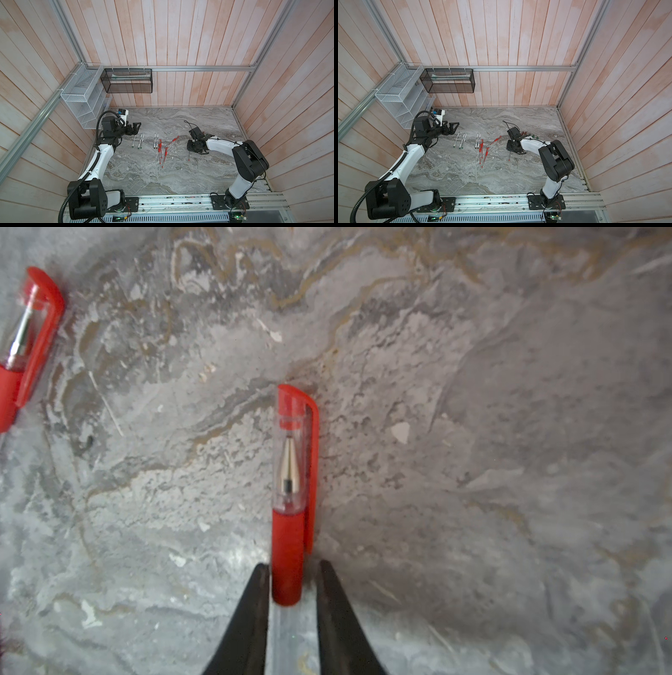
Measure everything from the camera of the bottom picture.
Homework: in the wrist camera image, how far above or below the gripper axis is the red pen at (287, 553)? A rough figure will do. up: 1 centimetre
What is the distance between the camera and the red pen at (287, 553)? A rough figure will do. 9 centimetres
